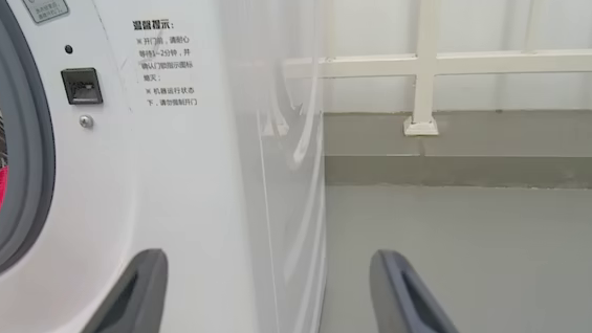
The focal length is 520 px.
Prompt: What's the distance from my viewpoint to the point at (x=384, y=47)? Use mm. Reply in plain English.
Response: The point at (x=384, y=47) has a depth from the camera of 1202 millimetres.

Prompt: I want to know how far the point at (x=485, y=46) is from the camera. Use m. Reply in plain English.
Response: Relative to the camera, the point at (x=485, y=46) sits at a depth of 1.197 metres.

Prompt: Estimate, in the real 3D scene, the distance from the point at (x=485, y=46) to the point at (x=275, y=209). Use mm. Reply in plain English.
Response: The 3D distance between the point at (x=485, y=46) and the point at (x=275, y=209) comes to 967 millimetres.

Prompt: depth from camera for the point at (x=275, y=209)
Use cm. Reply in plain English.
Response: Along the camera's viewing axis, the point at (x=275, y=209) is 37.9 centimetres out.

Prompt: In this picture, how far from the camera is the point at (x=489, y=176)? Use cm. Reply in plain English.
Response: The point at (x=489, y=176) has a depth from the camera of 113.3 centimetres.

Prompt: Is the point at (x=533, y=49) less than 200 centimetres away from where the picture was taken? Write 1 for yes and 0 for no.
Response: 1

